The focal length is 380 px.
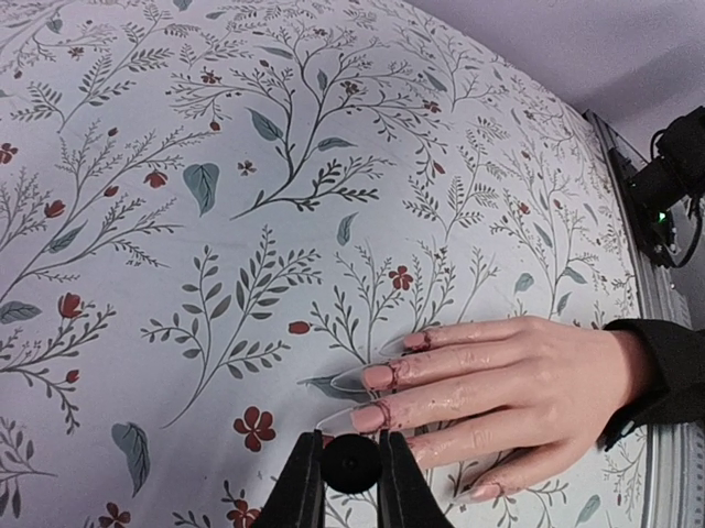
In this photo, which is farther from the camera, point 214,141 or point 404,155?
point 404,155

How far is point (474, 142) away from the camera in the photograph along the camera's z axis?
0.29 metres

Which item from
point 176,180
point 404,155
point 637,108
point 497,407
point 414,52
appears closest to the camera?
point 497,407

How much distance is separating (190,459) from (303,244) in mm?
111

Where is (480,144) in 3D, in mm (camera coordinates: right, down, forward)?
(111, -97, 295)

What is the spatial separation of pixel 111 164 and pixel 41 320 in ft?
0.29

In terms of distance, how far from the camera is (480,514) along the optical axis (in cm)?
14.3

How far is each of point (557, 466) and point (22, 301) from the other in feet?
0.85

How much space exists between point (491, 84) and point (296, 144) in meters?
0.29

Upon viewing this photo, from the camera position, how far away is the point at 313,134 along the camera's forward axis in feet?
0.74

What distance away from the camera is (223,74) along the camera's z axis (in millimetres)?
229

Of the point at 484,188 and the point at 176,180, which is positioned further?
the point at 484,188

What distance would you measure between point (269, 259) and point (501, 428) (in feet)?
0.42

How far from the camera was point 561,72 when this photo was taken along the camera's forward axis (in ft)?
1.59

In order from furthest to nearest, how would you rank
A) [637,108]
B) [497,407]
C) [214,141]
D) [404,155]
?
[637,108], [404,155], [214,141], [497,407]

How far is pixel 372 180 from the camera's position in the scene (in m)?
0.22

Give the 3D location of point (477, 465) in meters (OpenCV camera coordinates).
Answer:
(0.061, 0.099, 0.154)

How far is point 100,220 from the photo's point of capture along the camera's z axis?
0.493ft

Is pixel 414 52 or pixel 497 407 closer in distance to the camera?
pixel 497 407

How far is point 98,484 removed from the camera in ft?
0.33

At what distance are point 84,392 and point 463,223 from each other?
0.23 metres

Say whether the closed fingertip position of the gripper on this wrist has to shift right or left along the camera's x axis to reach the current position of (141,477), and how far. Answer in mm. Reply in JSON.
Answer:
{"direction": "left", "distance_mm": 77}

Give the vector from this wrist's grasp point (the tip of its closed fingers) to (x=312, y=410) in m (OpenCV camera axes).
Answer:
(-0.015, 0.010, 0.051)

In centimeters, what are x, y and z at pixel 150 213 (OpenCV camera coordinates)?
(-9.5, -2.1, 16.2)

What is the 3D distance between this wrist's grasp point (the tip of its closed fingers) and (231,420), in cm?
6.1

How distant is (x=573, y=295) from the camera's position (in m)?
0.24

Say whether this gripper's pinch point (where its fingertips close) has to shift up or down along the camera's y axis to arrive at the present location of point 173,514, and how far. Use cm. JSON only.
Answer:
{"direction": "down", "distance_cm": 4.2}
